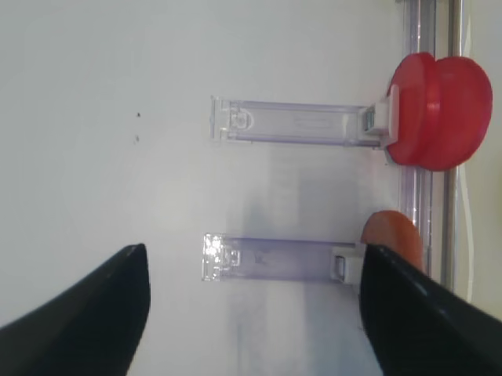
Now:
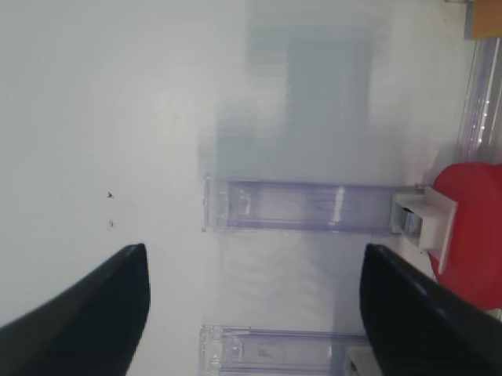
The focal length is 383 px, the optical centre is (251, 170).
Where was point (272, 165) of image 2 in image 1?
[262, 91]
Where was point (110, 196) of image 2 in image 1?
[138, 115]
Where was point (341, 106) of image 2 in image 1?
[312, 47]
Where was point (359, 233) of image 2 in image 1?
[333, 145]
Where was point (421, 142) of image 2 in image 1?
[374, 73]
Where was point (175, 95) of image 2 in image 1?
[190, 40]
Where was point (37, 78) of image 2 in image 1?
[92, 29]
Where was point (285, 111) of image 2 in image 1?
[271, 51]
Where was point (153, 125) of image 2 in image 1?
[173, 61]
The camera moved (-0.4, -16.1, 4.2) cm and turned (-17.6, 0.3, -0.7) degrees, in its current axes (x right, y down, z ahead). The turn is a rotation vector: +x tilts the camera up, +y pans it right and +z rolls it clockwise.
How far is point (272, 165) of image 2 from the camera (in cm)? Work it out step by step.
In image 1: (262, 91)
Lens distortion: small
Corrected for the turn = (262, 91) rotated by (17.6, -0.3, 0.7) degrees = (263, -44)
Shift in y = -44 - 165 = -209 px
Pixels from centre = -44 - 170 = -214 px
Depth = (focal length · move down - pixels from centre · move ahead) / shift = (383 · (-16.1) - (-214) · 4.2) / (-209) = (-6166.3 - (-898.8)) / (-209) = -5267.5 / (-209) = 25.2 cm
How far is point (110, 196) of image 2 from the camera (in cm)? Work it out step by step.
In image 1: (138, 115)
Lens distortion: small
Corrected for the turn = (138, 115) rotated by (17.6, -0.3, 0.7) degrees = (126, -17)
Shift in y = -17 - 196 = -213 px
Pixels from centre = -17 - 170 = -187 px
Depth = (focal length · move down - pixels from centre · move ahead) / shift = (383 · (-16.1) - (-187) · 4.2) / (-213) = (-6166.3 - (-785.4)) / (-213) = -5380.9 / (-213) = 25.3 cm
